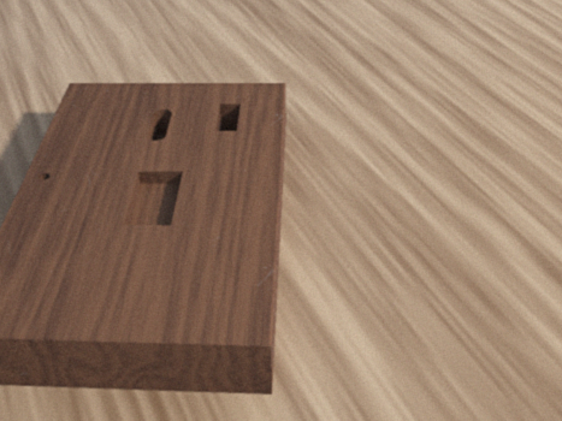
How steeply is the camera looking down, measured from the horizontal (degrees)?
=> 38
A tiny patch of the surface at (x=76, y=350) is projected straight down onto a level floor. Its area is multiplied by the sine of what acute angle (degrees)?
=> 0
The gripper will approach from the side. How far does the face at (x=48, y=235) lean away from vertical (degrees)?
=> 90
